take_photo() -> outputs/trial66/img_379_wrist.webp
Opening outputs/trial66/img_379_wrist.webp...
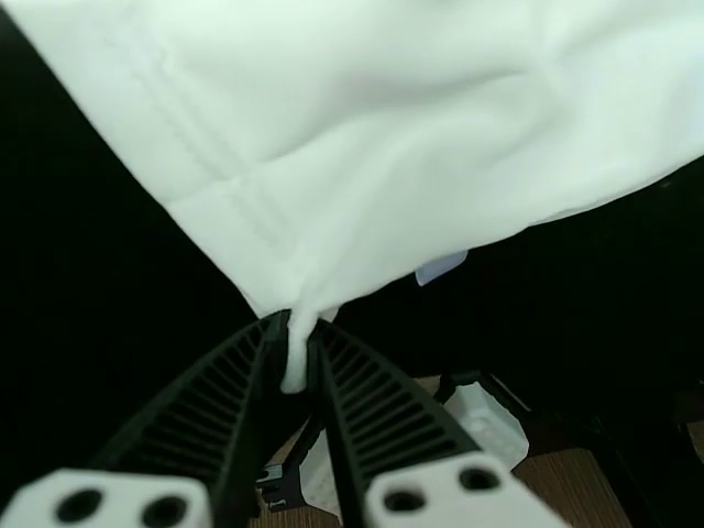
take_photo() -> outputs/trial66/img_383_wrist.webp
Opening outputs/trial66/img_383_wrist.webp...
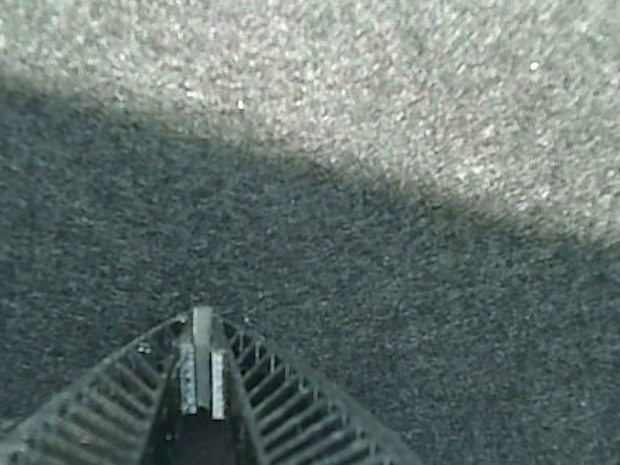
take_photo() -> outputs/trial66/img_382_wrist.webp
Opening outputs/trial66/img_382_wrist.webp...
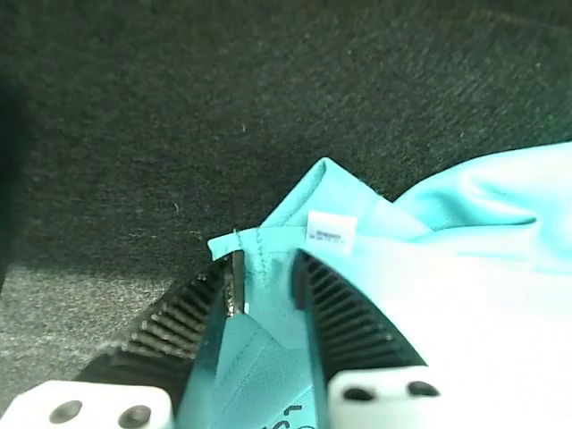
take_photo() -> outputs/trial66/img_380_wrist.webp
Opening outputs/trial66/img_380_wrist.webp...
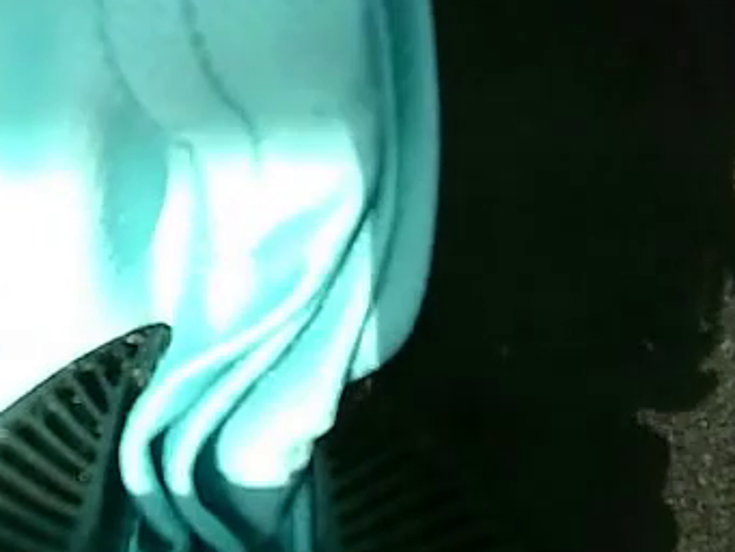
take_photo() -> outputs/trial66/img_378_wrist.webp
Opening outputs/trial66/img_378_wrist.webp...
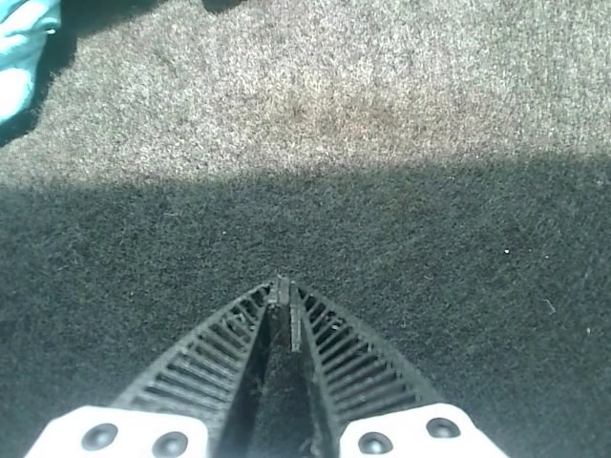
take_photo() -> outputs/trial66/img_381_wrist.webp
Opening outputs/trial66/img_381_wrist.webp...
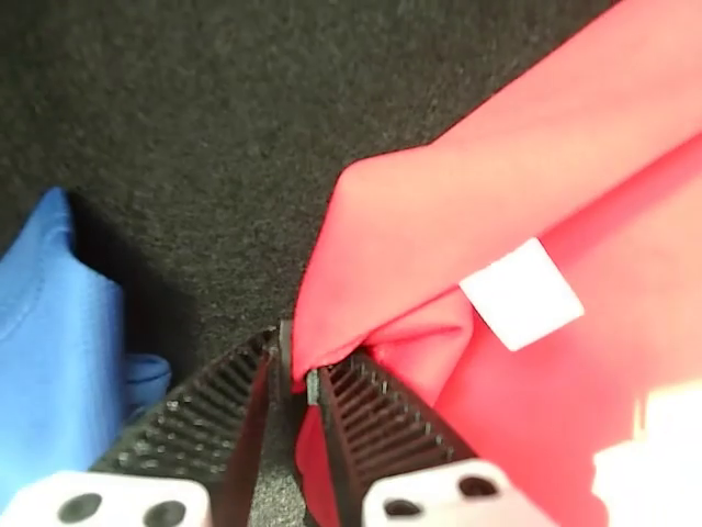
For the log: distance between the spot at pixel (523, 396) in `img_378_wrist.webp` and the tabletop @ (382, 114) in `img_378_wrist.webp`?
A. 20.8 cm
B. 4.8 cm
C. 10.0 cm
C
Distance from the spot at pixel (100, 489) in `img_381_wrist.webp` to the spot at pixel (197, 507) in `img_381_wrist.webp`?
1.5 cm
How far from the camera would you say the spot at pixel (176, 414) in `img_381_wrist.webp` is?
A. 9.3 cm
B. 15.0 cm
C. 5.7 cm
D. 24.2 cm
A
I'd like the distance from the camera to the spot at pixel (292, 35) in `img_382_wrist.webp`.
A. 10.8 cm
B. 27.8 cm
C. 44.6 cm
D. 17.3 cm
A
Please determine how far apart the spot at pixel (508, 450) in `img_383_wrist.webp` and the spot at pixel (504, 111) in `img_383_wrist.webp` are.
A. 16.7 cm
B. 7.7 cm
B
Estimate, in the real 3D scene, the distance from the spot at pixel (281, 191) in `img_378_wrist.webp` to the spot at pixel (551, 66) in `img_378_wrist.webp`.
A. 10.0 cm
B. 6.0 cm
A
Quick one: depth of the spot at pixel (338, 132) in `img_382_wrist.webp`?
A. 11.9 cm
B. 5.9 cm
A
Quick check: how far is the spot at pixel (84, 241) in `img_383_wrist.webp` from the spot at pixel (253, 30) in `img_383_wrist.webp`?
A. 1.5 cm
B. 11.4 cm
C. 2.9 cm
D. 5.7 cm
D
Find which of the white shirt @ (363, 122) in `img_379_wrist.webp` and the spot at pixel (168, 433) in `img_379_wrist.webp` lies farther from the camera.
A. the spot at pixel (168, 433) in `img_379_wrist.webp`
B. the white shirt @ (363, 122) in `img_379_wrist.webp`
B
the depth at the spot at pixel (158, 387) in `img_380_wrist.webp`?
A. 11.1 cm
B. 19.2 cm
A
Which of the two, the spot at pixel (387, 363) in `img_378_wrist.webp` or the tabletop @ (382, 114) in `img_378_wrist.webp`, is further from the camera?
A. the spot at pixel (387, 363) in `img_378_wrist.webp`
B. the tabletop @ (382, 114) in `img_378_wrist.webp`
B
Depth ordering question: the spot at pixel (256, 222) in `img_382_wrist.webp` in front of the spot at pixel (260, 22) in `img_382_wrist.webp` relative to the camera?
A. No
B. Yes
A
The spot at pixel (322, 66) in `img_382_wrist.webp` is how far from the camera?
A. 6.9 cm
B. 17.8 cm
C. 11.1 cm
C
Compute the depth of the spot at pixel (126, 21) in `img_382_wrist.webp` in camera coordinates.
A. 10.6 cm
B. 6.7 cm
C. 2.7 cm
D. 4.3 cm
A
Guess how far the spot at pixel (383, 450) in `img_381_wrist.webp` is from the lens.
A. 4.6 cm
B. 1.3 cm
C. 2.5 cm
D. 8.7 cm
D
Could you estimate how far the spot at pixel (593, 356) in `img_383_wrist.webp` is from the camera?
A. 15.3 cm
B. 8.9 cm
A
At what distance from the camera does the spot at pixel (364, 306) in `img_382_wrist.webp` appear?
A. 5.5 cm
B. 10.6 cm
B
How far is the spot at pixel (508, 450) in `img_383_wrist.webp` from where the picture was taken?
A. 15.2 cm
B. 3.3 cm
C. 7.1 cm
A
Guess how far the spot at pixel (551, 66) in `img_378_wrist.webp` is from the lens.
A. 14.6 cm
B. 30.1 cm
A
